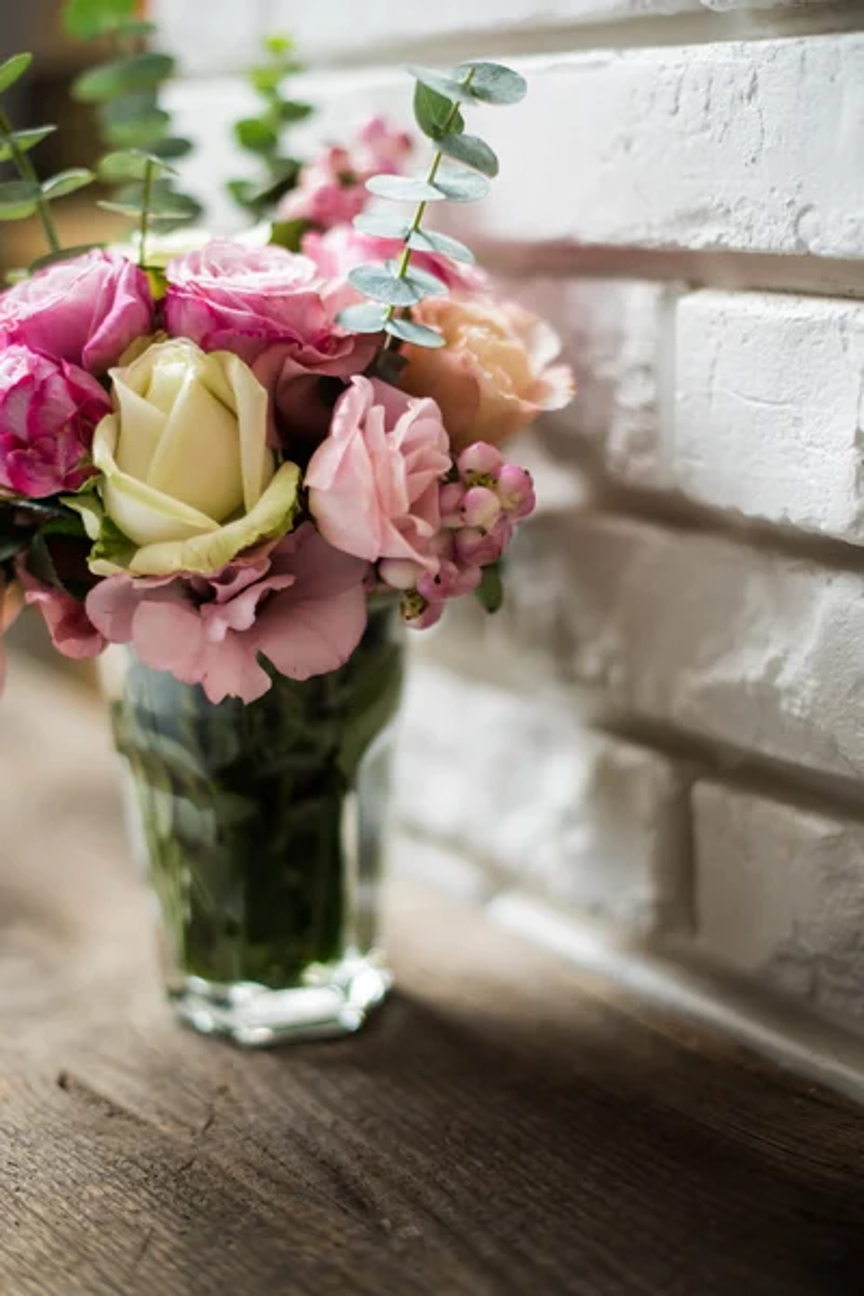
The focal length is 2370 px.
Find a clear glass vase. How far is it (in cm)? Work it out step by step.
Position in the image: (264, 837)
Edges: (273, 672), (273, 1040)
Size in pixels = 1040 − 672 = 368 px
Actual size ≈ 11.3 cm
Distance from the camera = focal length × actual size ÷ size in pixels = 2370 × 11.3 ÷ 368 = 72.8 cm
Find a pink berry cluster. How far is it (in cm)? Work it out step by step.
Position in the image: (465, 534)
Edges: (407, 623), (508, 465)
Size in pixels = √((508 − 407)² + (623 − 465)²) = 188 px
Actual size ≈ 5.2 cm
Distance from the camera = focal length × actual size ÷ size in pixels = 2370 × 5.2 ÷ 188 = 65.6 cm
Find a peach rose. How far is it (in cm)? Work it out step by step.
Position in the image: (487, 368)
Edges: (407, 346), (569, 400)
Size in pixels = √((569 − 407)² + (400 − 346)²) = 171 px
Actual size ≈ 5.0 cm
Distance from the camera = focal length × actual size ÷ size in pixels = 2370 × 5.0 ÷ 171 = 69.3 cm
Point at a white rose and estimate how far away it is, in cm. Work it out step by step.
Position in the image: (189, 463)
Edges: (180, 340), (195, 571)
Size in pixels = √((195 − 180)² + (571 − 340)²) = 231 px
Actual size ≈ 6.2 cm
Distance from the camera = focal length × actual size ÷ size in pixels = 2370 × 6.2 ÷ 231 = 63.6 cm
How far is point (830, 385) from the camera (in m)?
0.665
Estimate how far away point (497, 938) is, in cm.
81.3
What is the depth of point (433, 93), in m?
0.675
